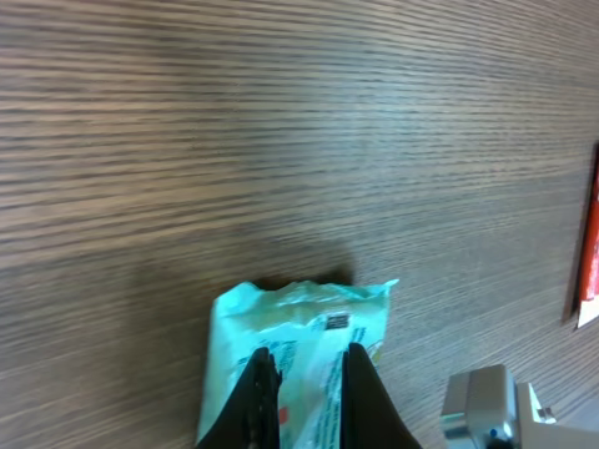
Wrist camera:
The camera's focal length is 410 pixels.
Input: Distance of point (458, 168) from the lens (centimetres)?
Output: 19.0
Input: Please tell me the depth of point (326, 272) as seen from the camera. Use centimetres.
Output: 16.6
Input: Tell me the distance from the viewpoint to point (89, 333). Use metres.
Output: 0.125
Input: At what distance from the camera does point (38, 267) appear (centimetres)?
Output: 11.2
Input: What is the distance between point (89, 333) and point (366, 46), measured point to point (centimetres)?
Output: 13.2
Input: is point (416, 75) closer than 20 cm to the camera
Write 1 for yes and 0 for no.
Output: 1
